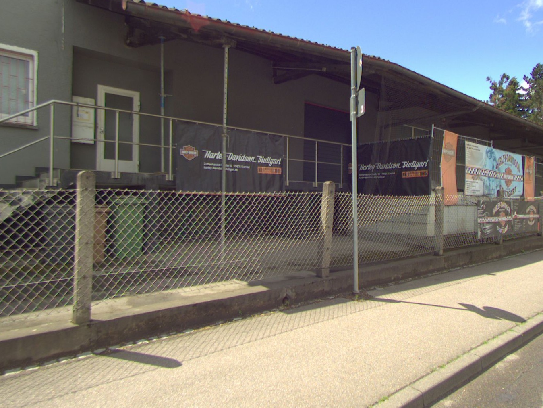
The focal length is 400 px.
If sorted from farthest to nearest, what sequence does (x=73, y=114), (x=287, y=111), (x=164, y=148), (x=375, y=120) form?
(x=375, y=120), (x=287, y=111), (x=73, y=114), (x=164, y=148)

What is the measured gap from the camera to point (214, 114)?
33.8 ft

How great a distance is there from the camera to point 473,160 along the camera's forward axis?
418 inches

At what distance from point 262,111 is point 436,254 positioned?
6177 mm

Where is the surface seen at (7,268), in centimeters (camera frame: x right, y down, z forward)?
(-391, 92, 618)

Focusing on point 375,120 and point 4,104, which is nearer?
point 4,104

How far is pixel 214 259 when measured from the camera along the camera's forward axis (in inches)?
283

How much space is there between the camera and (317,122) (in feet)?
42.7

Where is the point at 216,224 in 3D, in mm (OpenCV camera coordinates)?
(-1413, 515, 10480)

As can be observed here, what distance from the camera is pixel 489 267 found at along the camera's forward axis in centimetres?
759

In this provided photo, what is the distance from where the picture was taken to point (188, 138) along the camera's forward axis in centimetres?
804

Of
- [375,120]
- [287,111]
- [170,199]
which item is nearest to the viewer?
[170,199]

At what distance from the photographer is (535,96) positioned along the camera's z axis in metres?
59.9

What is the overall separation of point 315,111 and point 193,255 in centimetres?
713

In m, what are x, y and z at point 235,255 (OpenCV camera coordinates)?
(-0.66, 0.93, 7.62)

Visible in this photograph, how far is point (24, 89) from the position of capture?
7.83m

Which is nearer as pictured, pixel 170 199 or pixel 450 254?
pixel 450 254

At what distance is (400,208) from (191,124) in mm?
5381

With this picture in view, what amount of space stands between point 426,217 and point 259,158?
414cm

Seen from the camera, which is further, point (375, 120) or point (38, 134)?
point (375, 120)

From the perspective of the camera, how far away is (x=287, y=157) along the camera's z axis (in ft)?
31.6

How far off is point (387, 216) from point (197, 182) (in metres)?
4.93

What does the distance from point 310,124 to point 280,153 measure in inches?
147
